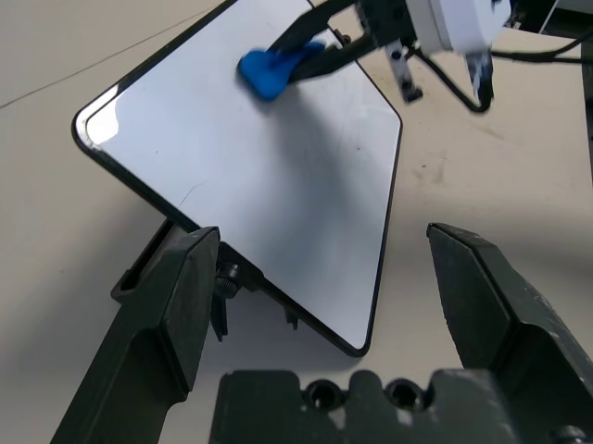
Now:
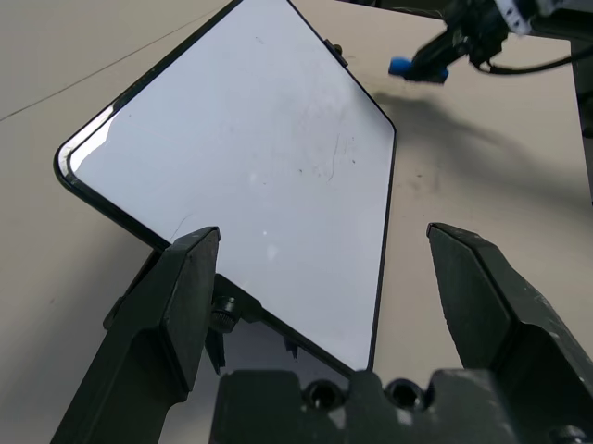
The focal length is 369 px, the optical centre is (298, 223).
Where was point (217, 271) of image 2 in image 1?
[222, 240]
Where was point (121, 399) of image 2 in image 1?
on the gripper
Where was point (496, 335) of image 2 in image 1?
on the gripper
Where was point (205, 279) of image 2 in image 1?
on the gripper
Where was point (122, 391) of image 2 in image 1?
on the gripper
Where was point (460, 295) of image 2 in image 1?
on the gripper
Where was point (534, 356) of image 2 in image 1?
on the gripper
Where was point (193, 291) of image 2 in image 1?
on the gripper
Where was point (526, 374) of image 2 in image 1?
on the gripper
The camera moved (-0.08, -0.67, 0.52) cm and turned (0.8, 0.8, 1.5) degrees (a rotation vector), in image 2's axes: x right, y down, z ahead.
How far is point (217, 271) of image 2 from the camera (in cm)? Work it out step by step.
Match in image 1: (222, 240)
Lens distortion: small
Without the rotation = (222, 240) rotated by (-0.8, -0.8, -1.5) degrees = (217, 247)
Disparity in y = 247 - 271 = -24 px
Pixels from centre = 247 - 223 = 24 px
Depth = (focal length * move down - pixels from centre * move ahead) / disparity = (369 * (-0.67) - 24 * 0.52) / (-24) = (-247.23 - 12.48) / (-24) = -259.71 / (-24) = 10.8 cm
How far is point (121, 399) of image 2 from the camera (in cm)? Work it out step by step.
Match in image 1: it moves with the camera, so can't triangulate
Depth: about 6.6 cm
